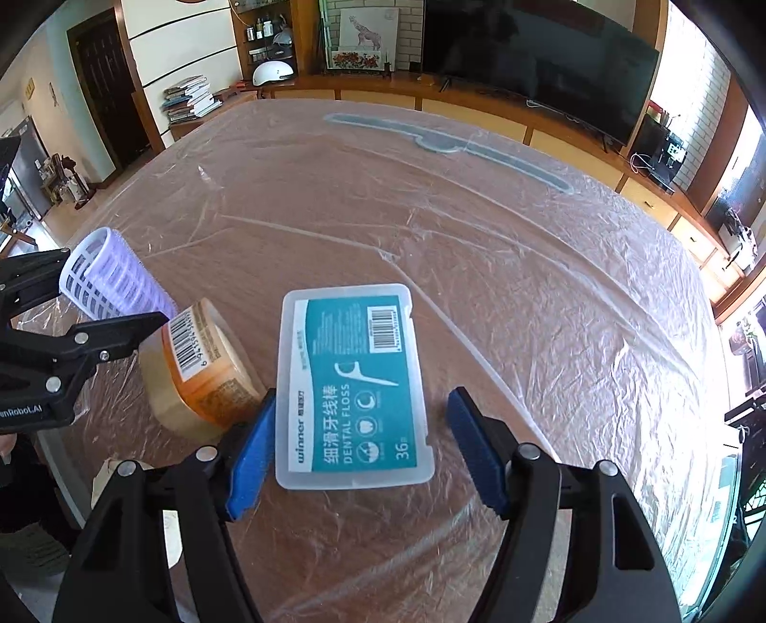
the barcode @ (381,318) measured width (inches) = 0.5
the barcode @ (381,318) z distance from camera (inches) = 4.4
